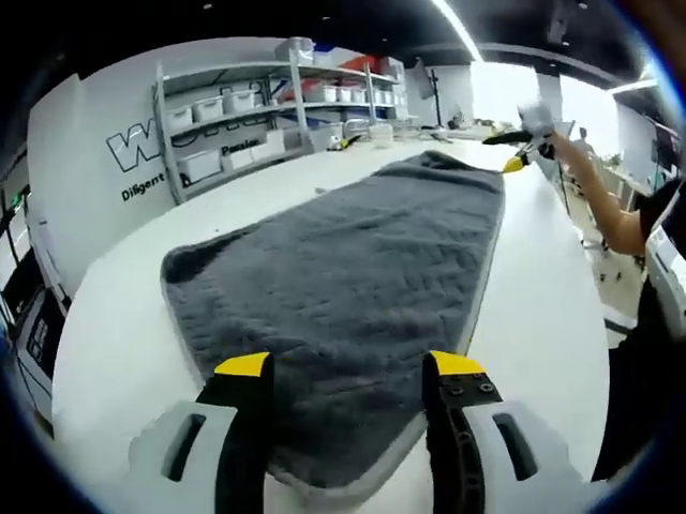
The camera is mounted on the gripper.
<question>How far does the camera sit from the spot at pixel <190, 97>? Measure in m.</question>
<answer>1.610</answer>
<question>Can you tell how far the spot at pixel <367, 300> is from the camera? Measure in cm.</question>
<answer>18.6</answer>
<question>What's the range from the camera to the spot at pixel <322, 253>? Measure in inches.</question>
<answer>10.1</answer>
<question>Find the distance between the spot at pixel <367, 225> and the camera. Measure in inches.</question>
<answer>11.9</answer>
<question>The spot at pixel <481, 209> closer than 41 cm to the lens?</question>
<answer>Yes.</answer>
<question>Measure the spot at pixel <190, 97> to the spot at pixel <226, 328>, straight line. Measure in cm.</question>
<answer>287.1</answer>
